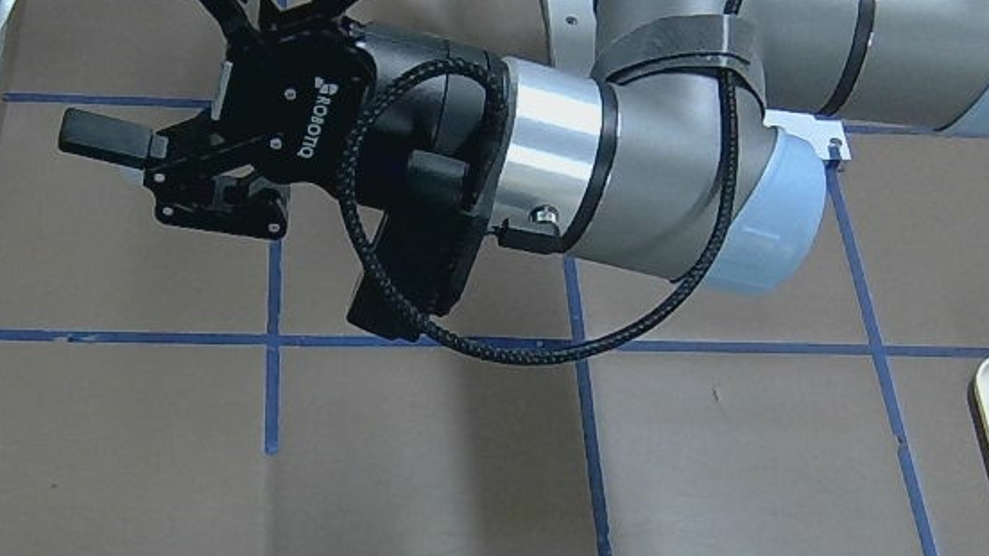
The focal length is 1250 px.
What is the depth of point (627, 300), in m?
1.00
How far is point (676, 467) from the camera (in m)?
0.94
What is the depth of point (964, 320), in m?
1.01
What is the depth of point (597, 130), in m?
0.51
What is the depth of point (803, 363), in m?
0.98
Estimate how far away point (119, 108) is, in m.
1.08
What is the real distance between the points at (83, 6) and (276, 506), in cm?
54.8
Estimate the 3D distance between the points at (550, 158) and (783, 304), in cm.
56.4
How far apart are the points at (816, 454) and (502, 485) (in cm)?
24.3
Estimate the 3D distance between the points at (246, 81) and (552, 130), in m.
0.13
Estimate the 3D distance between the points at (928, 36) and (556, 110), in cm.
18.9
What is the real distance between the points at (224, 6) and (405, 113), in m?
0.08
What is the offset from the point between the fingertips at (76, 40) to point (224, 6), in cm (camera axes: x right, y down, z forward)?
6.3, -0.4, -2.8
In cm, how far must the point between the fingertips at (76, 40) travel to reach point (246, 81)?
7.1
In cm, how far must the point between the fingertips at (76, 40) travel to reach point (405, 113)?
13.7
